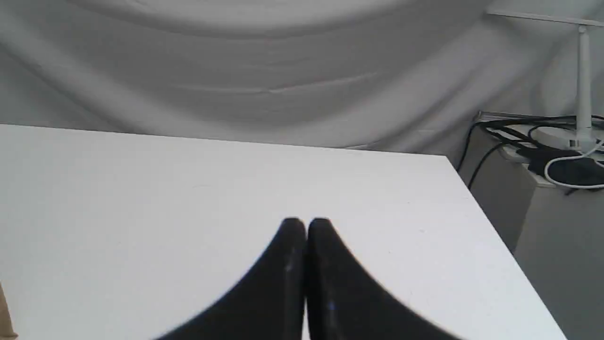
pixel column 238, row 139 z distance from camera (mm)	1262
3D dist pixel column 73, row 21 to pixel column 199, row 208 (mm)	805
pixel column 423, row 171 range from camera (mm)	647
pixel column 185, row 219 distance from lens (mm)	498
pixel column 73, row 21 distance to camera (mm)	1070
pixel column 199, row 208 depth value (mm)	521
closest to lens, pixel column 50, row 274 or pixel column 133, row 172	pixel column 50, row 274
